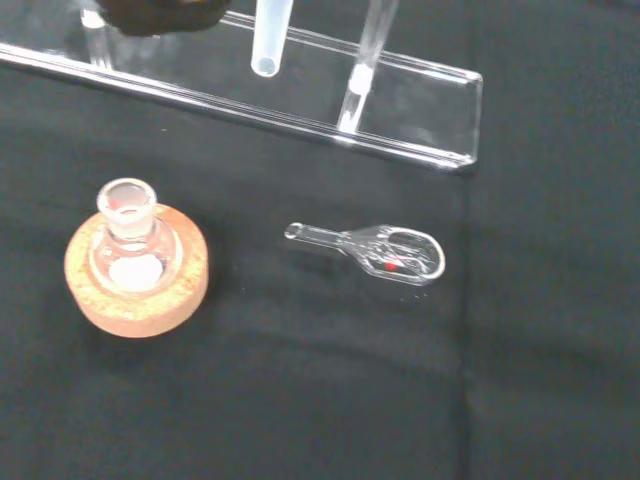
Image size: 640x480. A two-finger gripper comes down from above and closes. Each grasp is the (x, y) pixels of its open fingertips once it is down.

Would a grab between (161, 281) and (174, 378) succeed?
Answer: No

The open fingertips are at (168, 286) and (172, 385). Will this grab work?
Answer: No

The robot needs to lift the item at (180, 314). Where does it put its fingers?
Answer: [[64, 217], [194, 207]]

